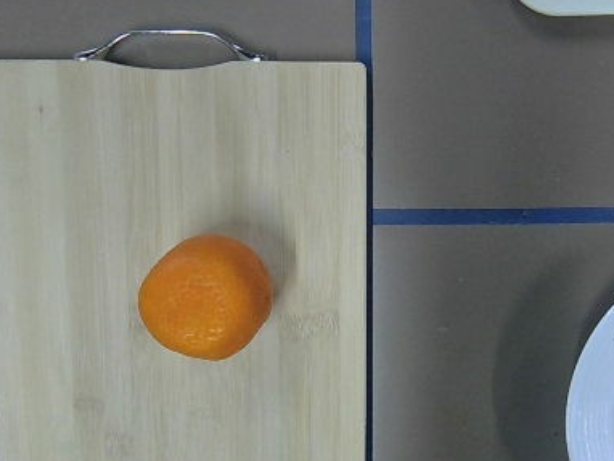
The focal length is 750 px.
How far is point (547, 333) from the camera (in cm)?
49.0
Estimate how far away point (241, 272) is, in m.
0.420
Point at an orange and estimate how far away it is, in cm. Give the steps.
Pixel: (206, 297)
Opposite edges: (161, 343), (254, 250)
Apparent span = sqrt((254 - 161)^2 + (343 - 250)^2) = 132 px
Real span ≈ 7.7 cm
Depth = focal length * real span / apparent span = 750 * 7.7 / 132 = 43.8 cm
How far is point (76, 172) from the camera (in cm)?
46.6
